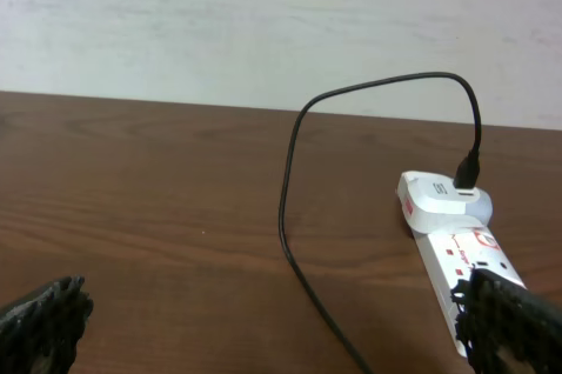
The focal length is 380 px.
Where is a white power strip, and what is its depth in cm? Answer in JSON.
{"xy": [447, 212], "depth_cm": 31.9}
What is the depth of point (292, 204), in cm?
39.9
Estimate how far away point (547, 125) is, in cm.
59.9
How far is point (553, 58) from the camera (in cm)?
54.8
